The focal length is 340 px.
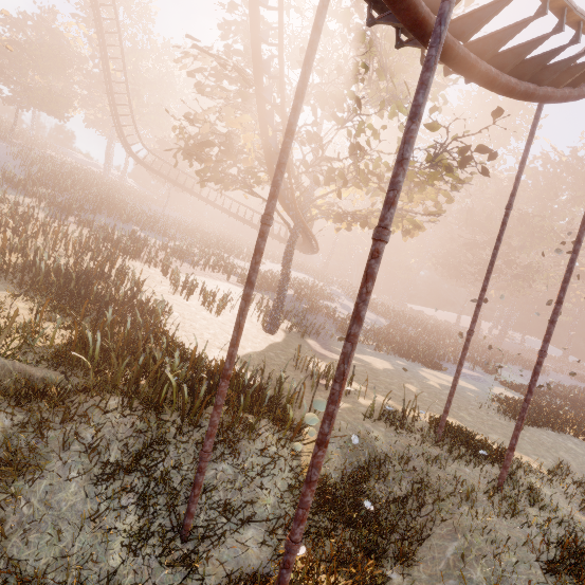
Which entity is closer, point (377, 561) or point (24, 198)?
point (377, 561)

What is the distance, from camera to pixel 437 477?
877 cm

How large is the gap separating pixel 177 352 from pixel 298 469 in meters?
4.86

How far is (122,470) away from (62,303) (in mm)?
9127

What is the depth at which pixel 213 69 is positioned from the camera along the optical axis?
17010 millimetres

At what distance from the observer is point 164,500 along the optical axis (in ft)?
20.1

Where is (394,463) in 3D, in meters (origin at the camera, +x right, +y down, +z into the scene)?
(2.84, 4.77, 9.20)

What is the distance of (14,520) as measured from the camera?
16.8ft

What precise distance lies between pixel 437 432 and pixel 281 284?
11389 mm

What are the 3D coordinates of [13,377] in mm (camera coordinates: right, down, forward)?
(-6348, 1947, 7858)

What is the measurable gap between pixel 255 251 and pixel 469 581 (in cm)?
728

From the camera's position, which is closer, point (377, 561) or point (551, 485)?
point (377, 561)

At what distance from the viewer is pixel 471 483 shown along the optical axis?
8694mm

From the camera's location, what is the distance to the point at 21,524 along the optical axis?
16.1ft

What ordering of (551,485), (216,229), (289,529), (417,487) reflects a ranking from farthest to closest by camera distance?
(216,229)
(551,485)
(417,487)
(289,529)

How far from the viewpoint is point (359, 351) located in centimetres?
2315

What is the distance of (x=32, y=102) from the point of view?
132 feet

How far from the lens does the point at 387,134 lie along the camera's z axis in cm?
4855

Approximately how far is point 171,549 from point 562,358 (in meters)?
87.7

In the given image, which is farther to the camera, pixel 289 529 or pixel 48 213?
pixel 48 213

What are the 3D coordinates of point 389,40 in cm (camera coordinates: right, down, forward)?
(435, -1112, 1516)

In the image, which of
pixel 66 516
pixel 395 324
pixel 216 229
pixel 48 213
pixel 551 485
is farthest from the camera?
pixel 216 229

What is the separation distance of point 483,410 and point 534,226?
4435 cm
